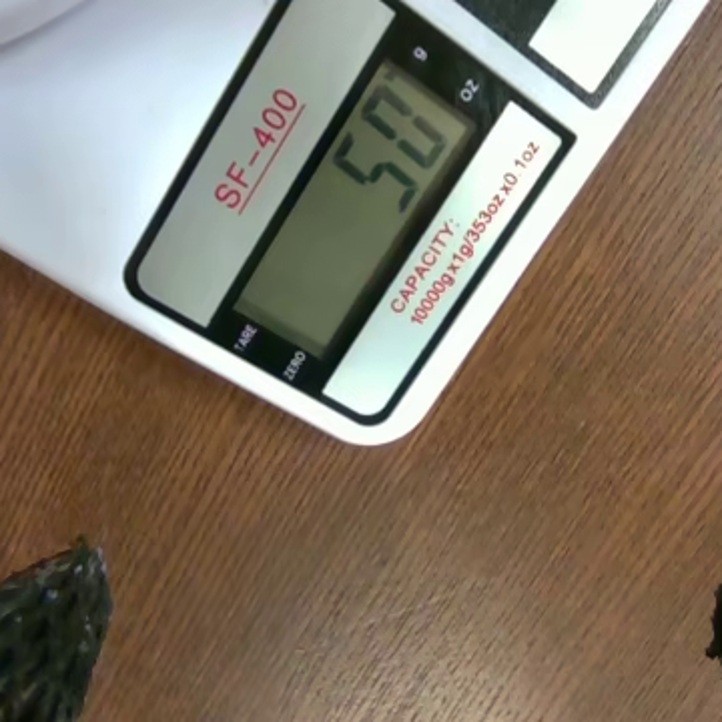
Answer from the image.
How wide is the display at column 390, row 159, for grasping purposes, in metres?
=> That'd be about 0.020 metres.
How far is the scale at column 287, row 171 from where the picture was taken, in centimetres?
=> About 11.5 centimetres.
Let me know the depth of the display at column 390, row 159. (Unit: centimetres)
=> I'd say 11.7 centimetres.
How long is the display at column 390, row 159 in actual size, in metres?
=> I'd say 0.051 metres.
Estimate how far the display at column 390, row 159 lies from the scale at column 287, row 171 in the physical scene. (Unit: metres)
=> About 0.018 metres, straight-line.
